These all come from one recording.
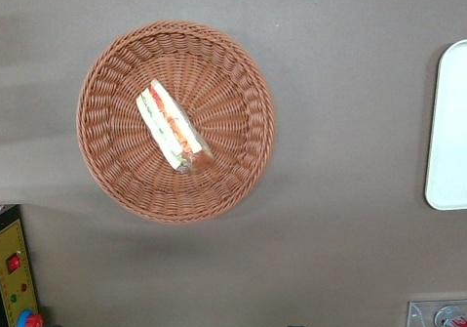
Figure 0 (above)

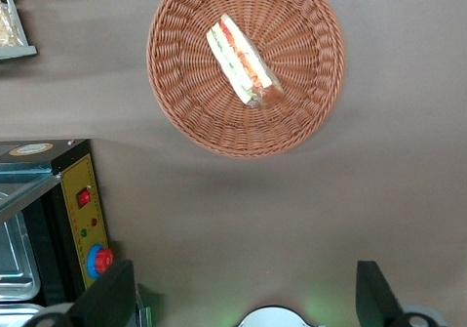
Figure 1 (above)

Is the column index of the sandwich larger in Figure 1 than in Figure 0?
yes
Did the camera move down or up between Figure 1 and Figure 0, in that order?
up
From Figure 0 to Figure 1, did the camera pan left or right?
left
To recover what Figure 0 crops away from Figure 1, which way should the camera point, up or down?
down
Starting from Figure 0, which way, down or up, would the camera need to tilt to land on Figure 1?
down
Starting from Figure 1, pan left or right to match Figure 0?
right
